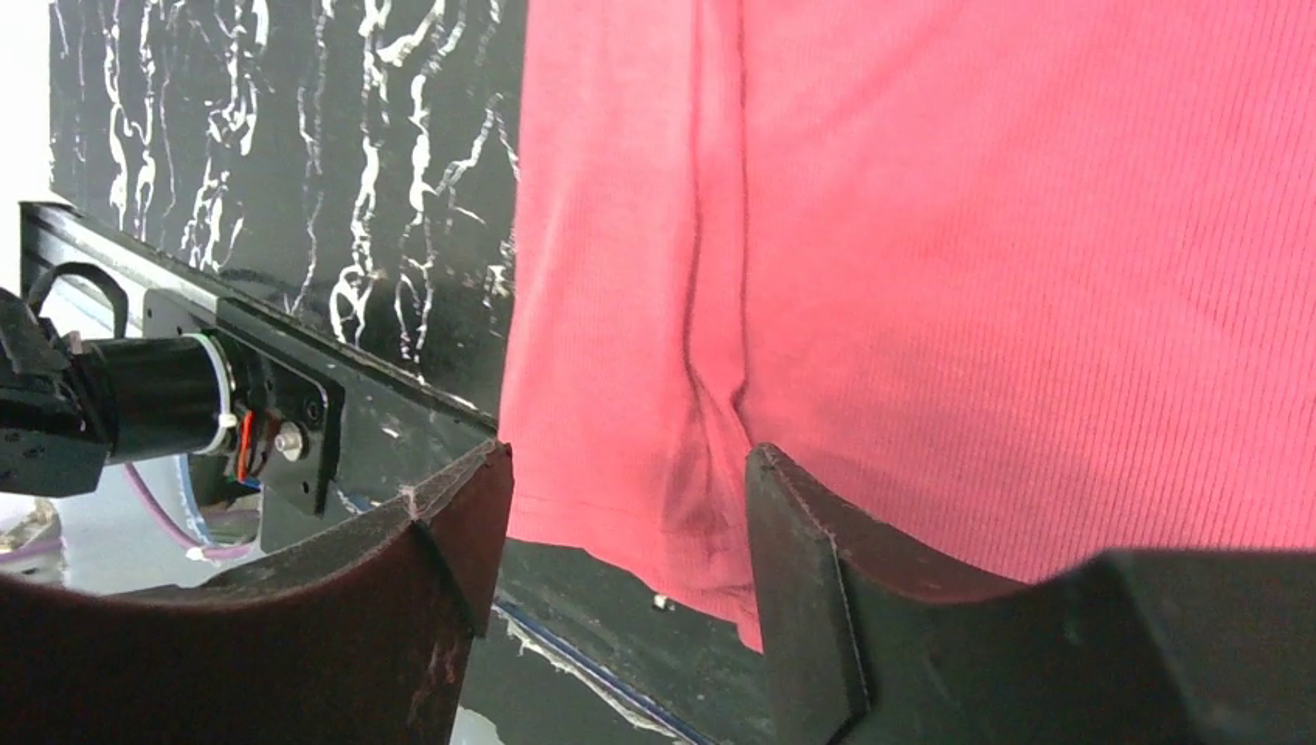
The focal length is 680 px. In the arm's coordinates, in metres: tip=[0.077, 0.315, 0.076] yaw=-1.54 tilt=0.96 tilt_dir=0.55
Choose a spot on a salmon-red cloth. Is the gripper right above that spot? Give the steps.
Salmon-red cloth: at (916, 225)
Going straight down, the gripper lands at: (749, 424)
Gap right in the picture ≈ 0.047 m
Gap up in the picture ≈ 0.055 m
Picture right, in the arm's axes = (cos(yaw), sin(yaw)) = (cos(-1.54), sin(-1.54)) = (0.031, -1.000)
Picture up, in the arm's axes = (-sin(yaw), cos(yaw)) = (1.000, 0.031)
Move = gap right * picture right + gap up * picture up = 0.047 * (0.031, -1.000) + 0.055 * (1.000, 0.031) = (0.056, -0.045) m
Target = tip + move = (0.077, 0.315) + (0.056, -0.045) = (0.133, 0.270) m
Distance to move = sqrt(0.056^2 + (-0.045)^2) = 0.072 m
Lined up (within 0.02 m)? 0.072 >= 0.02, so no
